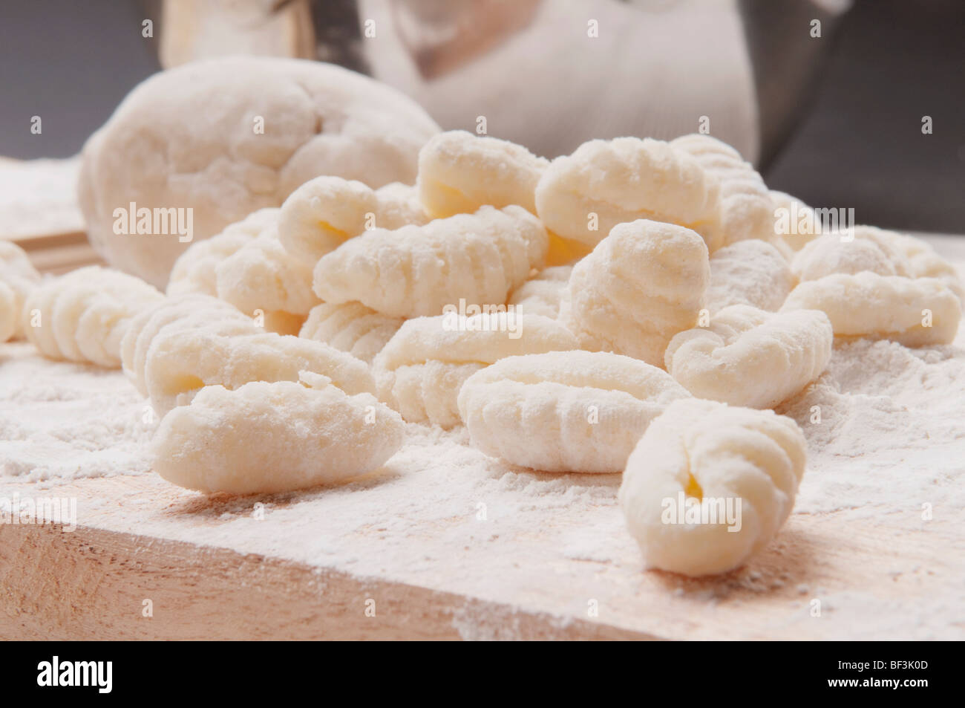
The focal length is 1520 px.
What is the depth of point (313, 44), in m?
0.398
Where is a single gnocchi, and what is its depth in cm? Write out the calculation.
Position in the image: (273, 438)
Edge pixels: (151, 446), (402, 427)
Apparent size = √((402 - 151)² + (446 - 427)²) = 252 px
True size ≈ 3.6 cm
Depth = focal length · true size / apparent size = 1520 · 3.6 / 252 = 21.7 cm
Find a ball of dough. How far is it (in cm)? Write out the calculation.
Position in the image: (238, 145)
Edge pixels: (79, 189), (412, 102)
Apparent size = √((412 - 79)² + (189 - 102)²) = 344 px
True size ≈ 7.3 cm
Depth = focal length · true size / apparent size = 1520 · 7.3 / 344 = 32.3 cm
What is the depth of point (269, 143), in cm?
31.8
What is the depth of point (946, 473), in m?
0.213
